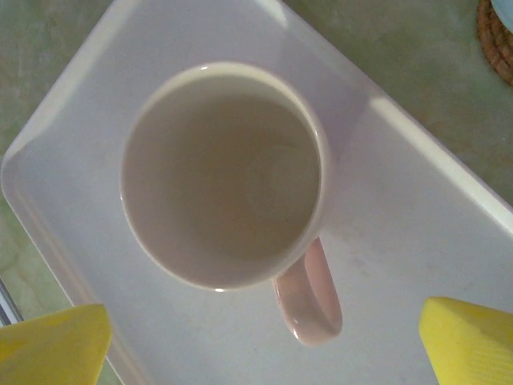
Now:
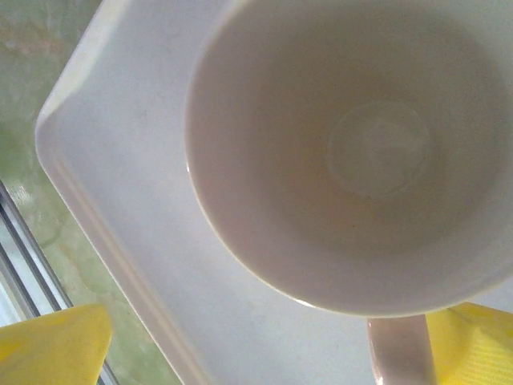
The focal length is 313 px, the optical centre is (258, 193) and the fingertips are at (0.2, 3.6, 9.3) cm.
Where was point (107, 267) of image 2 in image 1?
[64, 289]
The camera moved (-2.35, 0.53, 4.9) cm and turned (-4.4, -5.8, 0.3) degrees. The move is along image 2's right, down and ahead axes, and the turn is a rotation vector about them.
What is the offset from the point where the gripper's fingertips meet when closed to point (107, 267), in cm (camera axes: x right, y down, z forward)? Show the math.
Match in image 1: (64, 289)
Lens distortion: small
With the camera's turn undone = (64, 289) rotated by (4.4, 5.8, -0.3) degrees = (109, 260)
Disparity in y = 260 - 267 = -7 px, too small to triangulate
Depth ≈ 22.8 cm
Right of the camera = (x - centre x) * depth / focal length = (107 - 258) * 22.8 / 313 = -11.0 cm
Down from the camera = (y - centre y) * depth / focal length = (267 - 193) * 22.8 / 313 = 5.4 cm
Offset = (right, down, depth) - fingertips = (-11.0, 5.4, 22.8) - (0.2, 3.6, 9.3) = (-11.2, 1.8, 13.5) cm
Would closing now pinch that exact spot? no
